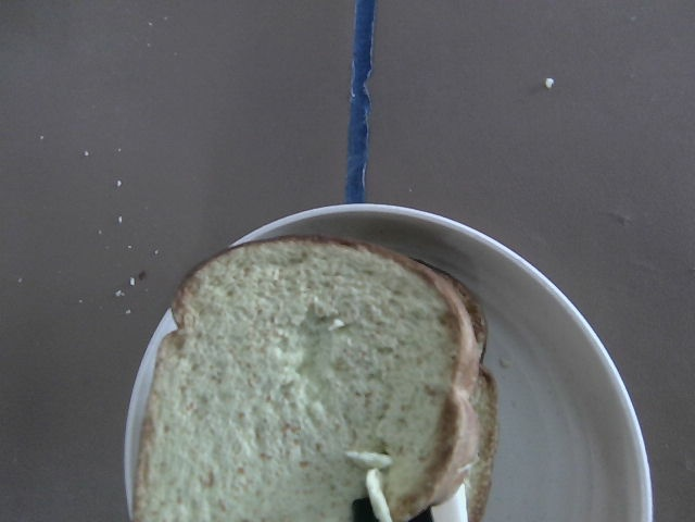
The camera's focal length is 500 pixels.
Tell me the distance from the camera to the point at (601,187). No need to be exact.
Answer: around 198 millimeters
Need depth of the point at (345,250) from the camera. No need to be exact.
Answer: around 157 millimeters
How far into the scene is the point at (622,24), counting from the camera? No need to be exact.
Answer: around 201 millimeters
From where this photo was taken, how far away is the point at (590,482)? No need to be exact.
Answer: around 186 millimeters
